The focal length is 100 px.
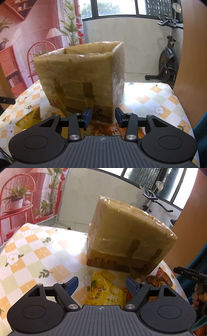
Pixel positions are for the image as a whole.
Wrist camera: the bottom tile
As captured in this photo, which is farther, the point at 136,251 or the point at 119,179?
the point at 119,179

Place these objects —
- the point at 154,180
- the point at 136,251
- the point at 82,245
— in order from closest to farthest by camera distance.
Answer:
the point at 136,251 → the point at 82,245 → the point at 154,180

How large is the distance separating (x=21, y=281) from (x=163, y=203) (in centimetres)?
170.9

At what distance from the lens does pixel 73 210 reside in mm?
1384

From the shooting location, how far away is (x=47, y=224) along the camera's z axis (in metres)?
1.14

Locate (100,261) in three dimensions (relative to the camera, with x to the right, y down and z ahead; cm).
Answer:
(-0.4, 2.3, 30.1)

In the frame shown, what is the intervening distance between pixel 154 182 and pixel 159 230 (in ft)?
6.14

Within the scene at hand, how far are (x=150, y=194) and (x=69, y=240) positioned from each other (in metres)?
1.39

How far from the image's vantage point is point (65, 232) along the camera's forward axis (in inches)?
16.58

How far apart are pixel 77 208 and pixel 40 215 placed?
65.2 cm

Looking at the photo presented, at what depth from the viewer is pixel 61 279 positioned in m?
0.25

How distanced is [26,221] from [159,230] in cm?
104.3

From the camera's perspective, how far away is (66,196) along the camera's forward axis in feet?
3.91

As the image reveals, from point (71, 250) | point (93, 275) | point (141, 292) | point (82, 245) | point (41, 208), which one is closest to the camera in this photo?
point (141, 292)

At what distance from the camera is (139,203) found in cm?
144.9

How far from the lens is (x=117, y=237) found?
24.2 centimetres

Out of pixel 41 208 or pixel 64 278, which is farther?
pixel 41 208

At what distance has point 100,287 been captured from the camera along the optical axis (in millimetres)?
195

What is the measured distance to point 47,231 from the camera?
0.38 m

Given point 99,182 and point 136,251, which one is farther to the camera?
point 99,182

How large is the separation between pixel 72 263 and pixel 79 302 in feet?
0.44

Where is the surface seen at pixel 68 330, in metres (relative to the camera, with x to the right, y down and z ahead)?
(-0.017, 0.040, 0.037)

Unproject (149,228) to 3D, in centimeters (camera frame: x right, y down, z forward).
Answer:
(12.4, -6.8, 22.4)
